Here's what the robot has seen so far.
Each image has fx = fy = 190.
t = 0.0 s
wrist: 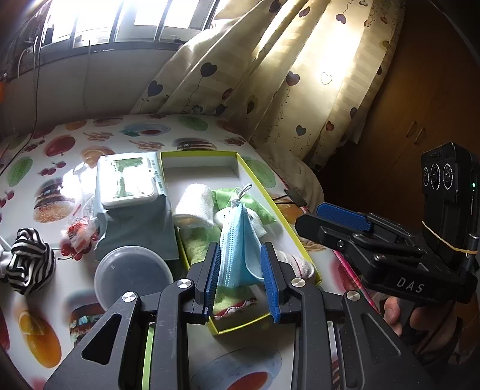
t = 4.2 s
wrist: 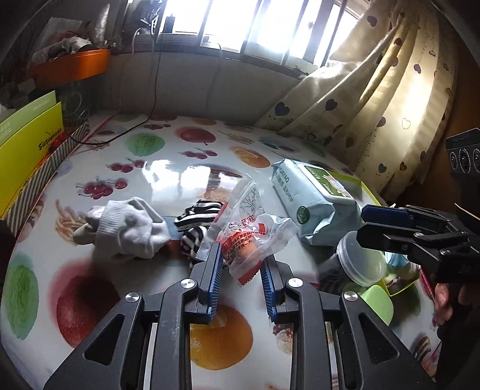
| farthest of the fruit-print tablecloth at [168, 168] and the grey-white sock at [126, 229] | The fruit-print tablecloth |
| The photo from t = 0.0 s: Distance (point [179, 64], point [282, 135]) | 541 mm |
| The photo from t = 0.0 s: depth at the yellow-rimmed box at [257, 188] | 314 mm |
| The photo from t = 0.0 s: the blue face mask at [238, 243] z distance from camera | 172 mm |
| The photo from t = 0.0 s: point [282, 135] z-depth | 783 mm |
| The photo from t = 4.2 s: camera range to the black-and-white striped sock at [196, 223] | 176 mm |
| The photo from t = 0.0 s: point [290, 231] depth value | 258 mm |
